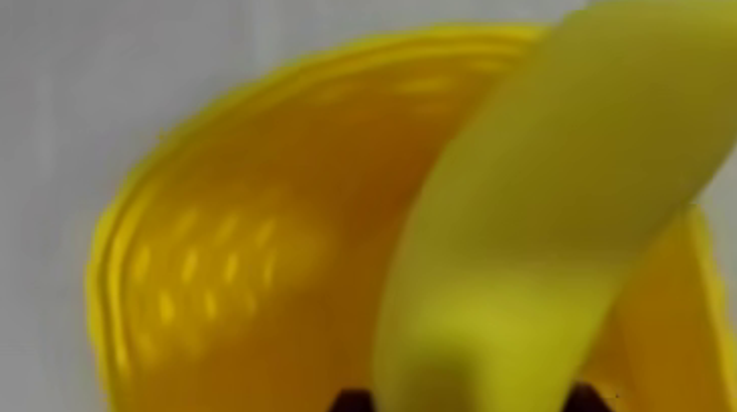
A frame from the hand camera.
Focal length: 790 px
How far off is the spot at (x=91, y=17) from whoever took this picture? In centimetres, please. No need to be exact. 39 cm
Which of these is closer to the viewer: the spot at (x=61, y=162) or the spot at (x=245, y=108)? the spot at (x=245, y=108)
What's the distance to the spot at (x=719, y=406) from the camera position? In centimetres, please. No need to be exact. 18 cm
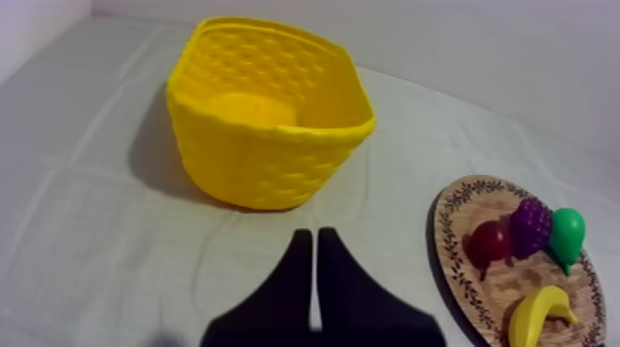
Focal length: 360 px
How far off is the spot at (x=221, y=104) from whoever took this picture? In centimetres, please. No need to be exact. 45 cm
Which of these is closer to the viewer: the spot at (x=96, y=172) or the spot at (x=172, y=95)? the spot at (x=172, y=95)
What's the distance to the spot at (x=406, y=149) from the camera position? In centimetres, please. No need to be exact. 53 cm
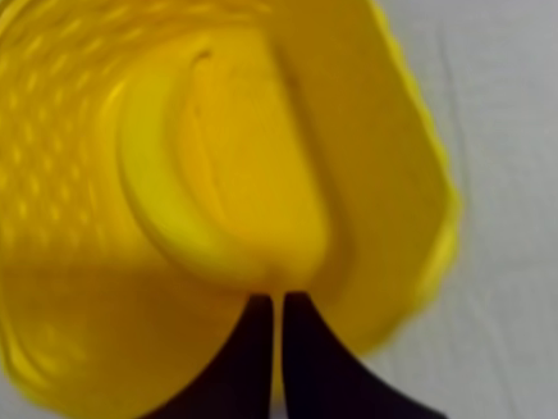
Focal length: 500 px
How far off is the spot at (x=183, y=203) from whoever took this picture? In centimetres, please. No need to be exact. 27 cm
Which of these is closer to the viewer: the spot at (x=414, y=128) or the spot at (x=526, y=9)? the spot at (x=414, y=128)
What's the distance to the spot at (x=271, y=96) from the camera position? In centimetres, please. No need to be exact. 29 cm
